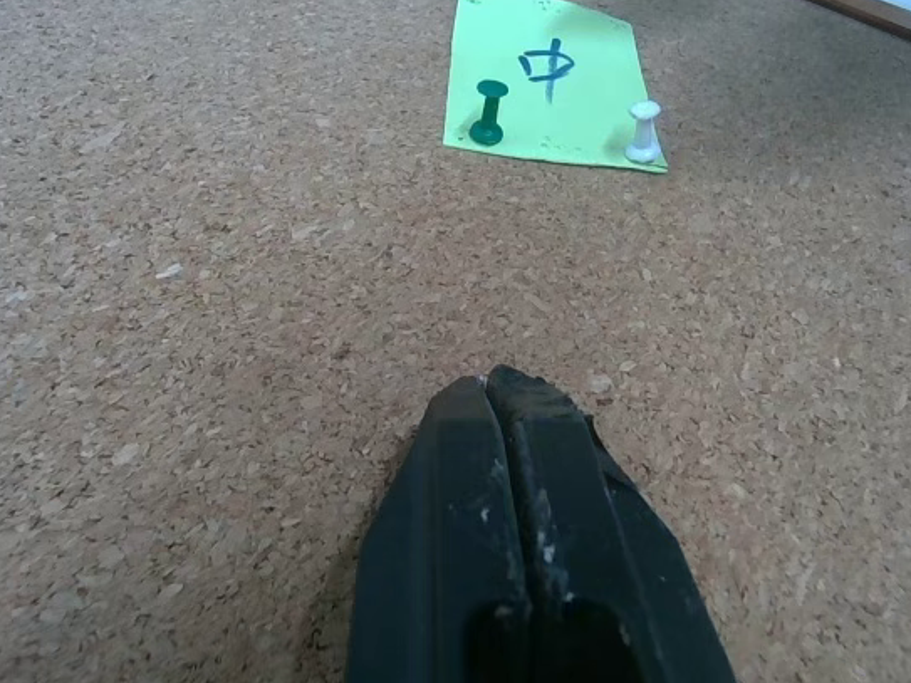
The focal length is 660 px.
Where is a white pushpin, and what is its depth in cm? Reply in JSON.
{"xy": [641, 135], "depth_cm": 14.7}
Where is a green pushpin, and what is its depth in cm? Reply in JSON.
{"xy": [489, 113], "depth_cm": 14.5}
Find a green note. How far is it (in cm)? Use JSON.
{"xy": [546, 78], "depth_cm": 17.0}
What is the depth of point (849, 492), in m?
0.104
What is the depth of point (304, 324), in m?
0.112
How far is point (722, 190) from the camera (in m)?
0.150
